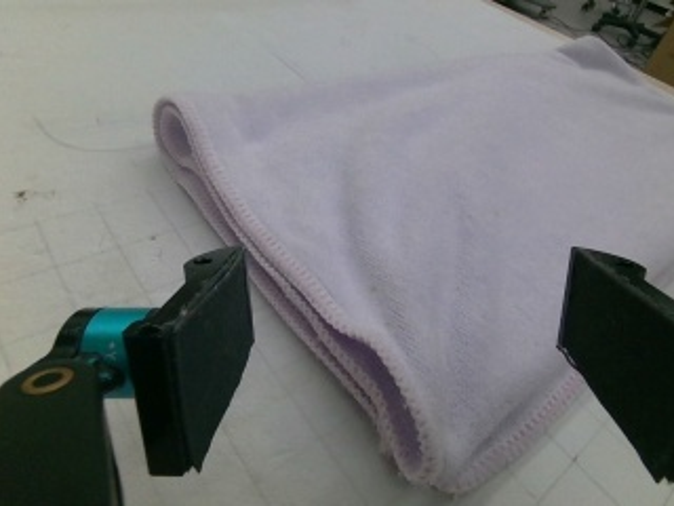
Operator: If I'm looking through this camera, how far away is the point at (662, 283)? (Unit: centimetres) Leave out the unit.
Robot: 19.9
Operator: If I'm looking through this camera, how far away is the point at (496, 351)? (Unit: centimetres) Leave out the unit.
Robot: 14.6
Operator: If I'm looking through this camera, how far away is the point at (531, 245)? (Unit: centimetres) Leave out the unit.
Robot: 18.5
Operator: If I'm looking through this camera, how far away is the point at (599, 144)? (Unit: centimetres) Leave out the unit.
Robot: 25.8
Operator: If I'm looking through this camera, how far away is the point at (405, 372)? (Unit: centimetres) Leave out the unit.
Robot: 11.8
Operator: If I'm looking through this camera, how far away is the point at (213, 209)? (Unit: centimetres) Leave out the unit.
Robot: 18.1
